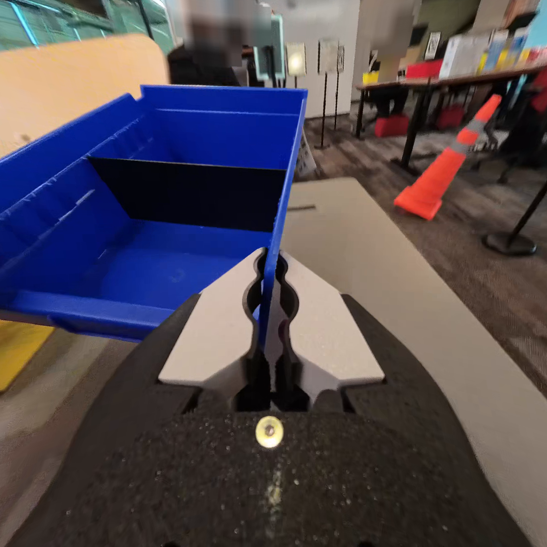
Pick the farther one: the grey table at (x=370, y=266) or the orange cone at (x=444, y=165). the orange cone
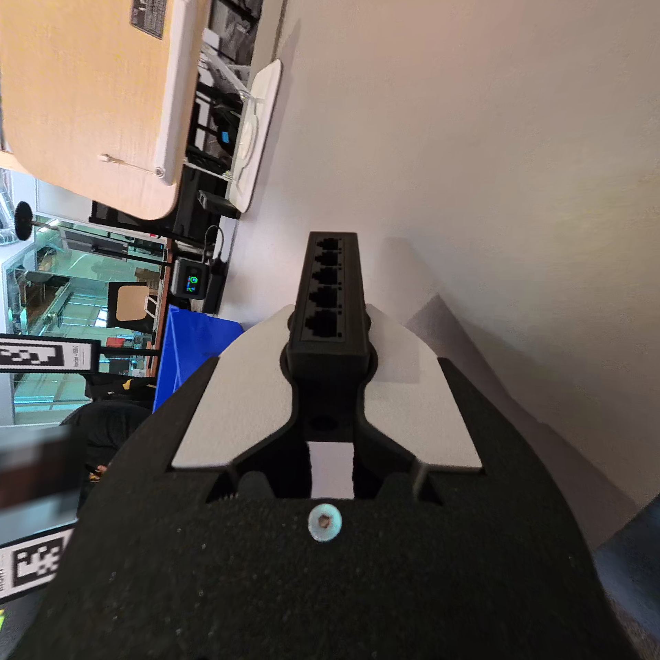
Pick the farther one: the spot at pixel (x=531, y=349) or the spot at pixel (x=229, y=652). the spot at pixel (x=531, y=349)
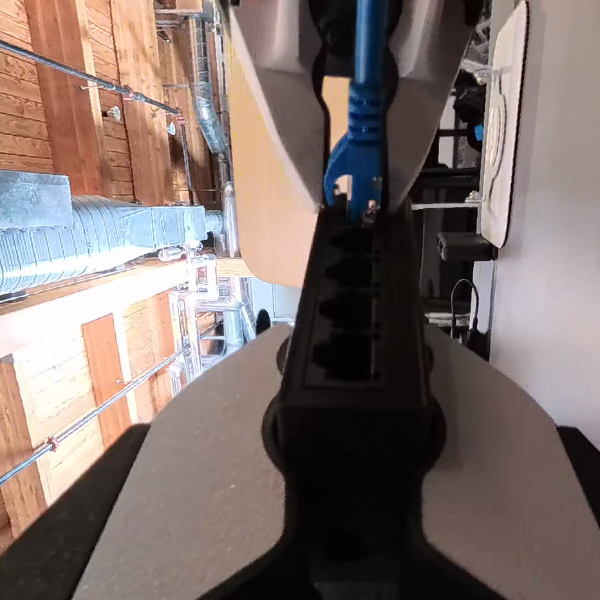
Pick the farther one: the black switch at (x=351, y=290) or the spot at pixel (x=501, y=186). the spot at pixel (x=501, y=186)
